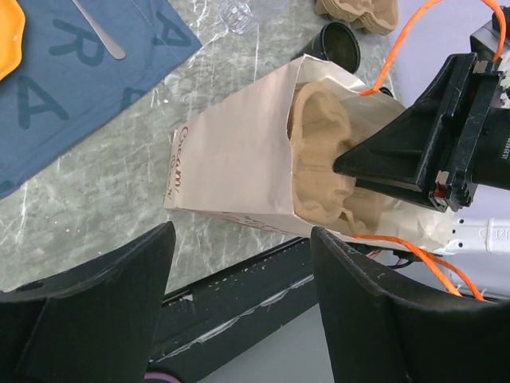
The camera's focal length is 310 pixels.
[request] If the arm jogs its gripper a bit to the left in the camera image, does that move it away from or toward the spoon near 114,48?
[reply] toward
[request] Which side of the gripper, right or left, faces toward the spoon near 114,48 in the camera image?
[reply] left
